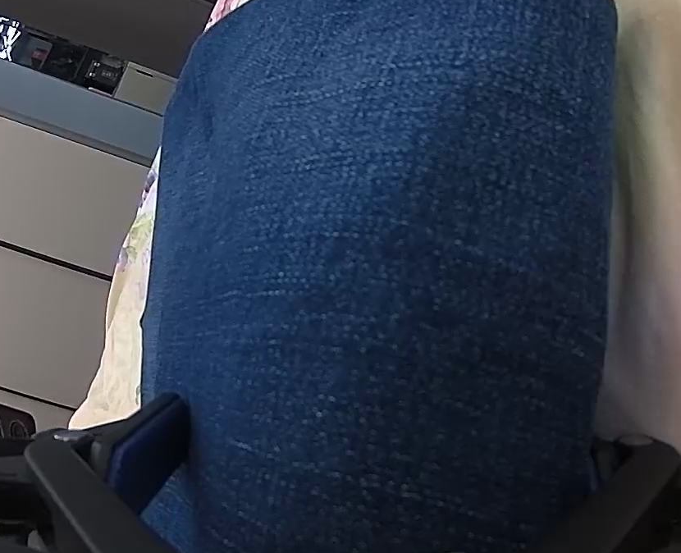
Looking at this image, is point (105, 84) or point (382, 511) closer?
point (382, 511)

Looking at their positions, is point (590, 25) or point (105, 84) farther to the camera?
point (105, 84)

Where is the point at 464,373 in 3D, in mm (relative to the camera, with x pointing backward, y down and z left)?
(-92, 15, -19)

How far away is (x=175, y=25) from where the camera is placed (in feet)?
8.377

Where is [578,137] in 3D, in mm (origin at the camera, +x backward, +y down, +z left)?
(-100, -24, -42)

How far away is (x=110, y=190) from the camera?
6.568ft

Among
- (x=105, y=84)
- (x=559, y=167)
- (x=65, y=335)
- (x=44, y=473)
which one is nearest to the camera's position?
(x=44, y=473)

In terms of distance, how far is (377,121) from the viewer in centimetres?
10.9

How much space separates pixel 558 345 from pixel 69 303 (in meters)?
1.991

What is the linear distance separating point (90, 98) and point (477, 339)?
15.658 ft

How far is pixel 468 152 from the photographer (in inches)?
3.90

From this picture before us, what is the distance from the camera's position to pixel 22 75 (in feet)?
13.365

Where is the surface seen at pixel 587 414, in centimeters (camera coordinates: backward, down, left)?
(-9.3, 2.3, -4.0)

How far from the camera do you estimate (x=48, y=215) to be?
1865 mm

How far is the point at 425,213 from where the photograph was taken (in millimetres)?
99

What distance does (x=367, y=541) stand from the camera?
89 mm

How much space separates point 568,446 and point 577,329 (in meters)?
0.019

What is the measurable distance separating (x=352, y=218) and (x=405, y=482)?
44 mm

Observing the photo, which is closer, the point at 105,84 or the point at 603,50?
the point at 603,50

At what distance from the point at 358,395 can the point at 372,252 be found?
23 mm

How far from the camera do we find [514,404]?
0.299ft

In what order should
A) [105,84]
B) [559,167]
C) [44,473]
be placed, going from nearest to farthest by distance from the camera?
[44,473]
[559,167]
[105,84]

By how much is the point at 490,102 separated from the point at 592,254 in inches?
1.23
